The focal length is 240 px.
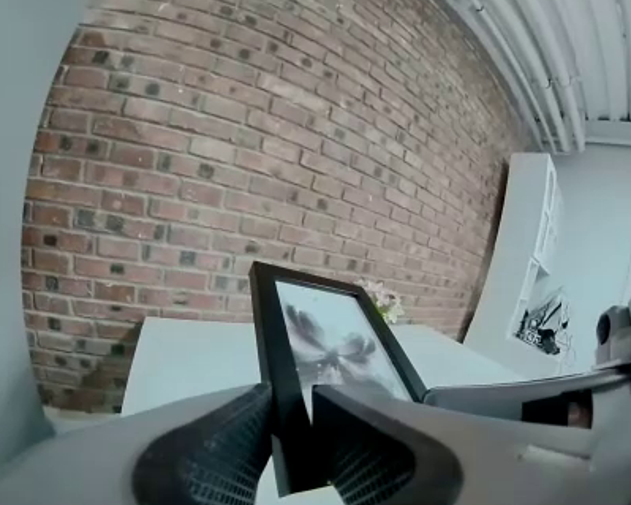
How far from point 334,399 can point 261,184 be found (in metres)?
0.622

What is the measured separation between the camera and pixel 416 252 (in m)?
1.038

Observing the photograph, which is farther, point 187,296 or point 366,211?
point 366,211

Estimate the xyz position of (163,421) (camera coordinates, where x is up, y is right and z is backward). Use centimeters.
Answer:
(-5.8, -5.1, -6.0)

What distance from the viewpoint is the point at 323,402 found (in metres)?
0.094

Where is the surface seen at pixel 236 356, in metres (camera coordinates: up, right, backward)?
(-0.234, -0.174, -0.482)

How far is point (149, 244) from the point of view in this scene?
1.689 feet

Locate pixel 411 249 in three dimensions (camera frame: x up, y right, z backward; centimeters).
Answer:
(1.7, 42.1, -101.8)

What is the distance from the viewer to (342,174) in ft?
2.509

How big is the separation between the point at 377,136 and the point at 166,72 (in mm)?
679

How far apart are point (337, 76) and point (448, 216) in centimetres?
81.8

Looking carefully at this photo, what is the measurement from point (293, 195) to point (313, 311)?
1.898 feet

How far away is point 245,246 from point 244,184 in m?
0.170

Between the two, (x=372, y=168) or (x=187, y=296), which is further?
(x=372, y=168)

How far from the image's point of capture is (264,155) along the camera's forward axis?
62.7 cm

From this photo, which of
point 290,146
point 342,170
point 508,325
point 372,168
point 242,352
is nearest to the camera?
point 242,352

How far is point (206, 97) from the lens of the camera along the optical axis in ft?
1.692

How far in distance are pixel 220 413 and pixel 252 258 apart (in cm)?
61.3

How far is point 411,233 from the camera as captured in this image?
99.6 centimetres

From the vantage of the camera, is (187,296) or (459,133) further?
(459,133)

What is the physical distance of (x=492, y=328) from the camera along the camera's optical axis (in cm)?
128.6

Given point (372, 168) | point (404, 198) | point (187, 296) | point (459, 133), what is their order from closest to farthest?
point (187, 296) → point (372, 168) → point (404, 198) → point (459, 133)

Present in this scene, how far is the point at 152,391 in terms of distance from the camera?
11.59 inches
